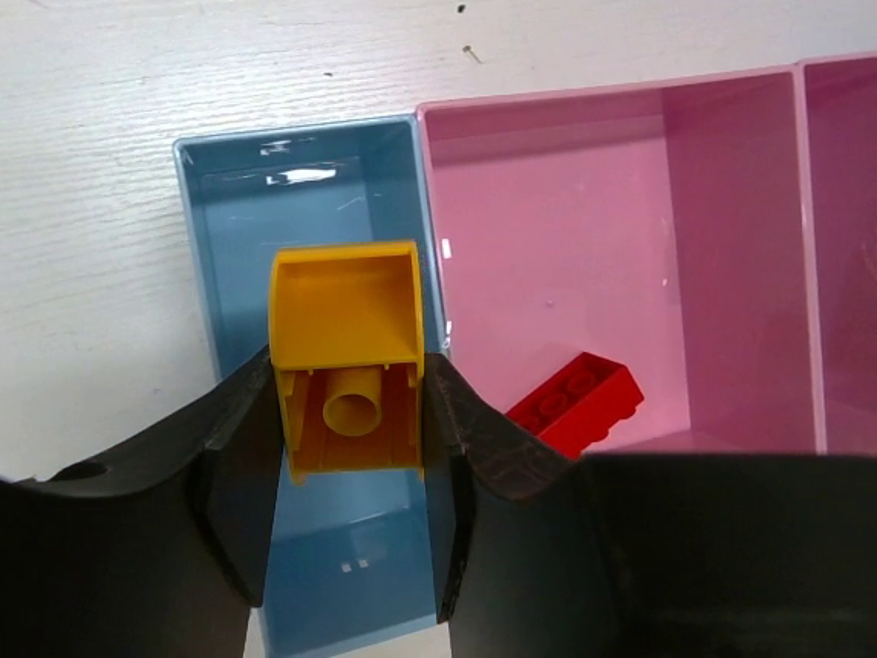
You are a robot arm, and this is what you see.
Question: When the red lego at pixel (573, 412) is spotted after the yellow-orange lego at pixel (345, 305) during a straight side-to-side glance across the photo, toward which side, right or left, is the glance moving?
Answer: right

Question: If a robot sorting these two by position mixed up its rule and ordered them right-to-left instead of left-to-right, which comes first, the yellow-orange lego at pixel (345, 305) or the red lego at pixel (573, 412)?
Answer: the red lego

